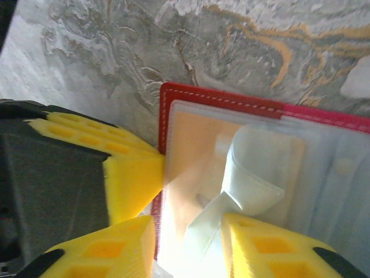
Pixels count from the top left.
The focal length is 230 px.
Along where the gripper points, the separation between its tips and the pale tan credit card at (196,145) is 2 centimetres.
